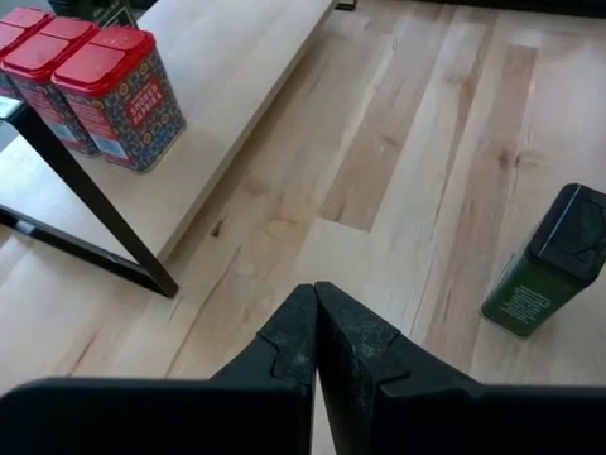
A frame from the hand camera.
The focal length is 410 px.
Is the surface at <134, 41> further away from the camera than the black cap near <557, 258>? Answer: yep
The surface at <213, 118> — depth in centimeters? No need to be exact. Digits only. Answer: 34
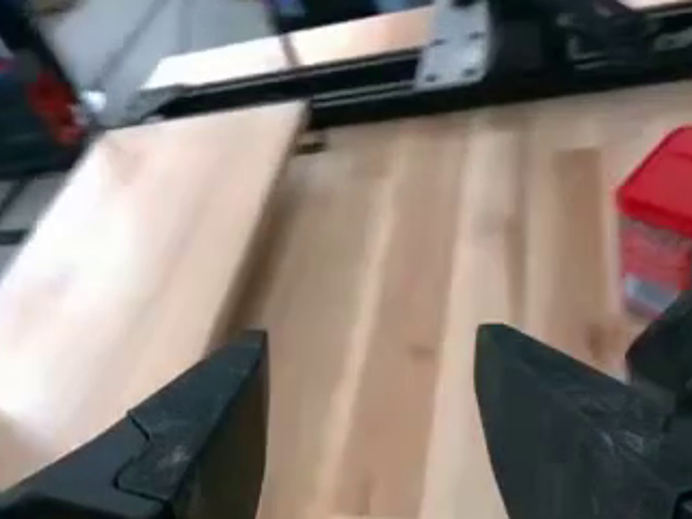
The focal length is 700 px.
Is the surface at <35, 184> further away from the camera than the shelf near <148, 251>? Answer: yep
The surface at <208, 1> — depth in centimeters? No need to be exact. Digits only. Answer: 293
